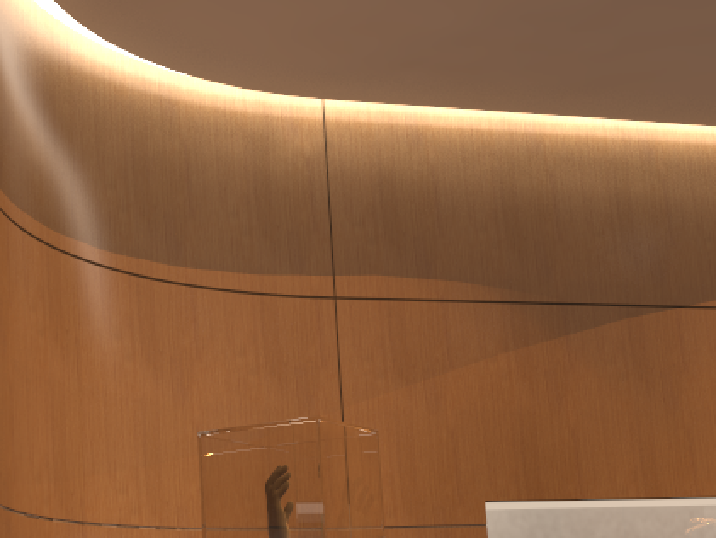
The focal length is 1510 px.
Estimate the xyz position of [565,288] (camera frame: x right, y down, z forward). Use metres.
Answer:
(0.78, 0.08, 5.84)

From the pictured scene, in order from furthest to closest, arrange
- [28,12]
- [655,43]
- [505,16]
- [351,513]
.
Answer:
[655,43], [505,16], [28,12], [351,513]

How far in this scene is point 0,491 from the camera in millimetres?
3855

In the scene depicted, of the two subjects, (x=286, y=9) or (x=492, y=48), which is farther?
(x=492, y=48)

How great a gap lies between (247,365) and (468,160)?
1237mm

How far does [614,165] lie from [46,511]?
9.30ft

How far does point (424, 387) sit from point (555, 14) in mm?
1402

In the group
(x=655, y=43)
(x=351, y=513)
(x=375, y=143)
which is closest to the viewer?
(x=351, y=513)

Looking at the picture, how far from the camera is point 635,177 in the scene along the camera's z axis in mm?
6086

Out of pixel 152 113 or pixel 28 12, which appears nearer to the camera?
pixel 28 12

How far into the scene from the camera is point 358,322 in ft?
18.0

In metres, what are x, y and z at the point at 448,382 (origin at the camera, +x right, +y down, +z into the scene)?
(0.33, 0.42, 5.55)

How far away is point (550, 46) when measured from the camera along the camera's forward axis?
523cm

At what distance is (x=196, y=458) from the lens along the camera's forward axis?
16.3 feet

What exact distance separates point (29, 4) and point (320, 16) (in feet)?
2.97

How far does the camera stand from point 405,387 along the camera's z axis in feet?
18.0

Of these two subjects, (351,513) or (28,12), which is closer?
(351,513)

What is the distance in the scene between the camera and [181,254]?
5.14m

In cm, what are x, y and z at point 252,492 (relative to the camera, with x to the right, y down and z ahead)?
(-30, 64, 426)

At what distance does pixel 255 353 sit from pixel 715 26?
187 centimetres

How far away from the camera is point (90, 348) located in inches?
184

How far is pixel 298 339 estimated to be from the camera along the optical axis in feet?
17.6

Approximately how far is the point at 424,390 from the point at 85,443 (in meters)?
1.44
